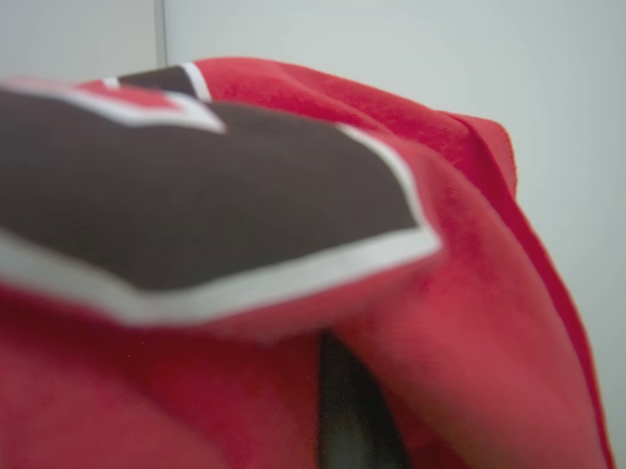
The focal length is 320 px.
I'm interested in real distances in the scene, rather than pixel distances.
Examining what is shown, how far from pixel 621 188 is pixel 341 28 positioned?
16.65 inches

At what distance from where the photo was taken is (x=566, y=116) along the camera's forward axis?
42.6cm

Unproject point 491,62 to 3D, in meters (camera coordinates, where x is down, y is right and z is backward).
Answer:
(-0.223, 0.230, -0.455)

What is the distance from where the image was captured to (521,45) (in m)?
0.439

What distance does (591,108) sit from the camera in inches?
16.33

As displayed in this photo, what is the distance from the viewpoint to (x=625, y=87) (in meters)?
0.399

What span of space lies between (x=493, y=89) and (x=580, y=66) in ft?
0.300

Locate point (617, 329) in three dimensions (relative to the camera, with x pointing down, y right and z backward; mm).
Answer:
(117, 374, -416)

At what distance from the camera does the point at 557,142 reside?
1.419 ft

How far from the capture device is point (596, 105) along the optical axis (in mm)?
412

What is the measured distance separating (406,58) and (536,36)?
0.507 ft

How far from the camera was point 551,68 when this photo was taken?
1.403 feet

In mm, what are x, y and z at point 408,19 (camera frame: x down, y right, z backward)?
(-305, 133, -487)

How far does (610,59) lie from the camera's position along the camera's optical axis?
403mm

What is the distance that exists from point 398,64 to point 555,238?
32.0 cm

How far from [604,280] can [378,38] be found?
442mm

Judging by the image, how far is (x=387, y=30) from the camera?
0.497m
